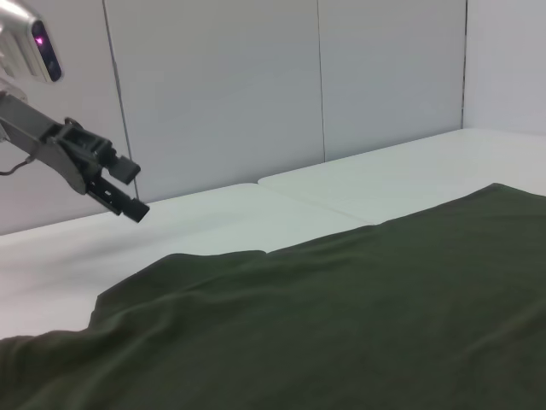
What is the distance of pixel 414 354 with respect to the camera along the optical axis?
15.42 inches

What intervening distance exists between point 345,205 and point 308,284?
278 mm

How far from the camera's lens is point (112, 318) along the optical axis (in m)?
0.470

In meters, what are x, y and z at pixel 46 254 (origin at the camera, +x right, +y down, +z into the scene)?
(-0.303, 0.063, 0.683)

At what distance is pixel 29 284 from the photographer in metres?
0.594

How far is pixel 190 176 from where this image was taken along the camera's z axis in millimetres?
921

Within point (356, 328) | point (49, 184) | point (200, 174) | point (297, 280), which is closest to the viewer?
point (356, 328)

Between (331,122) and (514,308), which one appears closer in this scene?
(514,308)

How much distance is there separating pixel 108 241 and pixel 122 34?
330mm

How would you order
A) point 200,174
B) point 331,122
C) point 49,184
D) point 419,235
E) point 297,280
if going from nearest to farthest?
point 297,280 → point 419,235 → point 49,184 → point 200,174 → point 331,122

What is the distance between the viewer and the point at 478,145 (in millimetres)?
1082

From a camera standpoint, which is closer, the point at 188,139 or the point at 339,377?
the point at 339,377

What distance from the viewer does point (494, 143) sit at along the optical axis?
1075 millimetres

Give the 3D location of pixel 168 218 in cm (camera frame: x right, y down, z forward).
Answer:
(-16.7, 1.7, 78.9)

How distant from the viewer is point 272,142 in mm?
994

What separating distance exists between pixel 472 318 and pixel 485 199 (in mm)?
343

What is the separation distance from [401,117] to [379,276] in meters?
0.709

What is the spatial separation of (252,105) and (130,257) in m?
0.418

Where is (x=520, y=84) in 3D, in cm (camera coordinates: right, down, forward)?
(51.1, -25.7, 109.9)

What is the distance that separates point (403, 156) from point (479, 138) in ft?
0.681

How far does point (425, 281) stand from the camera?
0.506 meters

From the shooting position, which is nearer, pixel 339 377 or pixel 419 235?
pixel 339 377

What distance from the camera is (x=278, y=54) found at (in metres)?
0.958
